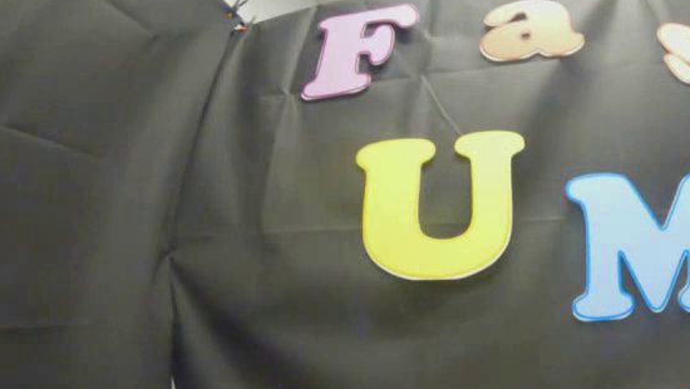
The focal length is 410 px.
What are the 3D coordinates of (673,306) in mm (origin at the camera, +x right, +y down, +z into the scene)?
(600, 225, 531)

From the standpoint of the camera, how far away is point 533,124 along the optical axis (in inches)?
30.58

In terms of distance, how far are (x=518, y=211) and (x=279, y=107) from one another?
70.2 centimetres

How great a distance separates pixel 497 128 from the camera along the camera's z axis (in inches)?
31.72

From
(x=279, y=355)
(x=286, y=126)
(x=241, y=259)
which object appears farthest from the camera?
(x=286, y=126)

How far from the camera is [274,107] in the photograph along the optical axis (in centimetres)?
108.5

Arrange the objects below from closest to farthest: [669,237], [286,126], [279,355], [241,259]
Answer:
[669,237] → [279,355] → [241,259] → [286,126]

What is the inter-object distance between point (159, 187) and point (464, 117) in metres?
0.785

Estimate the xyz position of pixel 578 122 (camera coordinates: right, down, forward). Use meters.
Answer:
(0.478, -0.194, 0.738)

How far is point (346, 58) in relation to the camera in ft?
3.493

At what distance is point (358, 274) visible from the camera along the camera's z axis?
31.73 inches

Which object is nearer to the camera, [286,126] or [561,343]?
[561,343]

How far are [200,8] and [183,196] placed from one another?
74.2 centimetres

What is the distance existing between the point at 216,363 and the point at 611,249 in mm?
941

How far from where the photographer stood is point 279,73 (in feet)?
3.757

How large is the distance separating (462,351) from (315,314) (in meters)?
0.320

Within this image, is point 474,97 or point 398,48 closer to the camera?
point 474,97

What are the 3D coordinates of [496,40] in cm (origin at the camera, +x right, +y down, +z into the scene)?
(34.2, -45.8, 90.3)

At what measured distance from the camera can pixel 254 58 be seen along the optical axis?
4.073 feet

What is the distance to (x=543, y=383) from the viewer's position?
0.597 metres

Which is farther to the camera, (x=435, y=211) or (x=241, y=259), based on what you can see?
(x=241, y=259)

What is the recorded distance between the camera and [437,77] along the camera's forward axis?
923 mm

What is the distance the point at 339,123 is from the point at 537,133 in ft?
1.512
